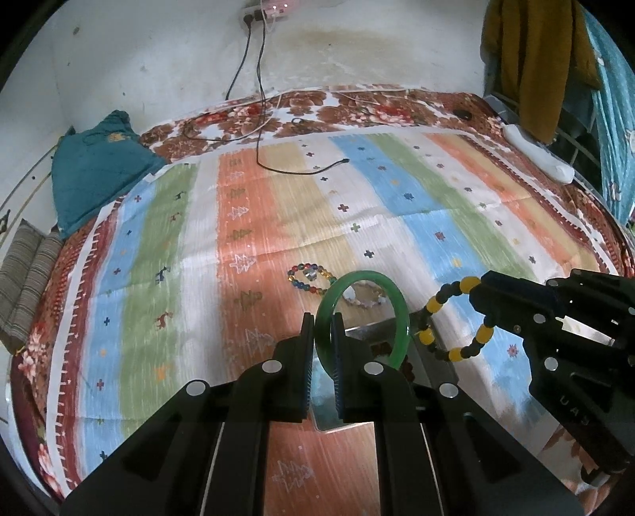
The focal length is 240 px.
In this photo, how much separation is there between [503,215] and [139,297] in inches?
29.22

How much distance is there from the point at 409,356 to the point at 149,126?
3.822 feet

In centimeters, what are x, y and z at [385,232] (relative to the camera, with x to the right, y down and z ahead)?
(10.6, -4.8, 39.2)

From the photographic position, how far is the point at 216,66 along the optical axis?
25.28 inches

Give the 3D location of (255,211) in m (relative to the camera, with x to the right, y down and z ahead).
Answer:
(-0.122, -0.093, 0.435)

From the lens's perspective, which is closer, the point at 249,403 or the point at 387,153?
the point at 249,403

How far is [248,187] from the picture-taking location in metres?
0.482

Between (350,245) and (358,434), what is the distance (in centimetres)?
26.8

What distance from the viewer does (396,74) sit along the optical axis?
0.821 m

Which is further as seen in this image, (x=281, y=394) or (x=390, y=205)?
(x=390, y=205)

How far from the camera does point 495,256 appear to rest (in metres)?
0.363

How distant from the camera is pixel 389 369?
76 mm

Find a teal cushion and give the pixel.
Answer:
[95, 163]

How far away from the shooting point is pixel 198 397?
6.0 cm

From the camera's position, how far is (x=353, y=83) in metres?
0.837

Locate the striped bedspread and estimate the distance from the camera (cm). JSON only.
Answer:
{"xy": [396, 206], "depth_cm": 43.8}

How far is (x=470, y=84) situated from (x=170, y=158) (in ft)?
4.706

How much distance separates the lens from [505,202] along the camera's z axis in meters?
0.471
